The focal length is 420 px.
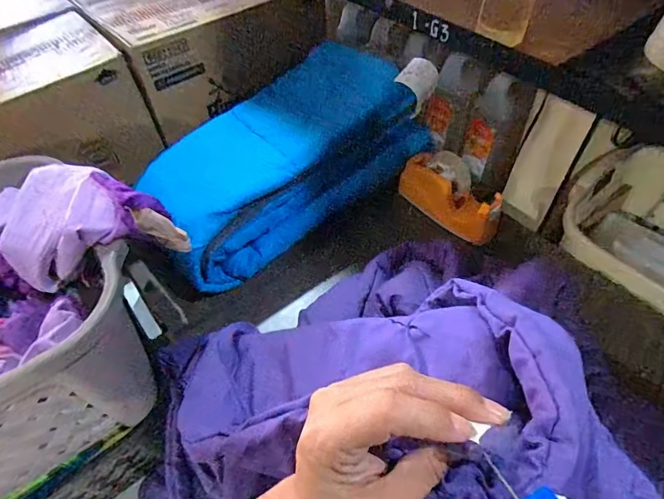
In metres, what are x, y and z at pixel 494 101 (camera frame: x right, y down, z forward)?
(0.365, -0.331, 0.949)

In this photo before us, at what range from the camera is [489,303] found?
0.38 m

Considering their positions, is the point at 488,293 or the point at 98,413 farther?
the point at 98,413

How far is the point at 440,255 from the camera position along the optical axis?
1.976ft

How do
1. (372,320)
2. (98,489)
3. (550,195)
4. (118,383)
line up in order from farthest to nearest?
(550,195), (98,489), (118,383), (372,320)

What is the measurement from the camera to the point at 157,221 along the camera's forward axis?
514 mm

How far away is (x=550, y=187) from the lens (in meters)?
0.84

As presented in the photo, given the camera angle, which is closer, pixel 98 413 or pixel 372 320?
pixel 372 320

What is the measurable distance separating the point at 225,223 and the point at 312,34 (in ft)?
1.51

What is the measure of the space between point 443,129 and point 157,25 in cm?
69.0

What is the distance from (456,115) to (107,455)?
98.0 centimetres

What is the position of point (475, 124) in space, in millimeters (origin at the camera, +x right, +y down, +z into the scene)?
(344, -297, 1011)

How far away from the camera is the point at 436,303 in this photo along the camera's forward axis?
0.43 metres

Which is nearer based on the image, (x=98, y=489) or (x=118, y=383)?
(x=118, y=383)

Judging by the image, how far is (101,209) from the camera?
0.45 metres

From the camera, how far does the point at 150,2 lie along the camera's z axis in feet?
2.51

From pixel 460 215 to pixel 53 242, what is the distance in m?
0.61

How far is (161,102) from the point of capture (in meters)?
0.75

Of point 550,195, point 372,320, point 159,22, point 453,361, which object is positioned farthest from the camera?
point 550,195

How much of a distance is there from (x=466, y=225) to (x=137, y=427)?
61.4 cm

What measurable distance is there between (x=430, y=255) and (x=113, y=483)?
60.5cm

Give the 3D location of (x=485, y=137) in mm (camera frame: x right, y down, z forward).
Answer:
(364, -264, 1005)

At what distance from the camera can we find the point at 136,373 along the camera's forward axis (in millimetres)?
516
